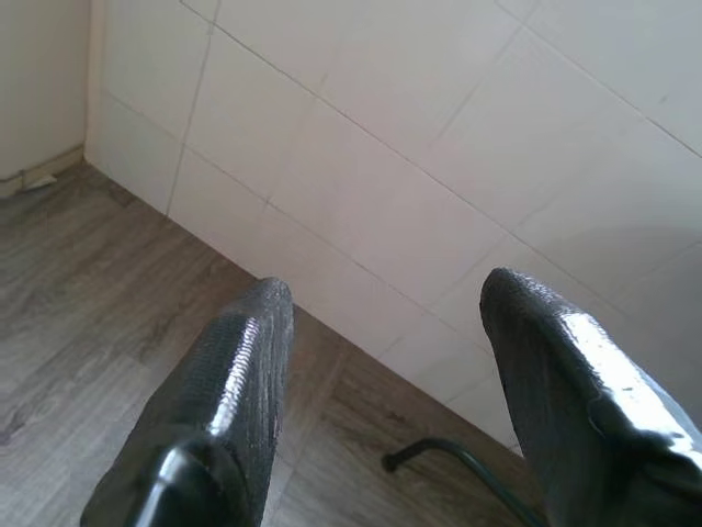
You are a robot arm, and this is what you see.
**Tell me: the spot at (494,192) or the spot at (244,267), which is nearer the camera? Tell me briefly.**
The spot at (494,192) is closer.

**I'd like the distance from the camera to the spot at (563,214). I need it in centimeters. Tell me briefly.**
Estimated at 65.1 cm.

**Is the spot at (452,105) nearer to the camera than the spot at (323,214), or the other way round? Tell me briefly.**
The spot at (452,105), by the look of it.

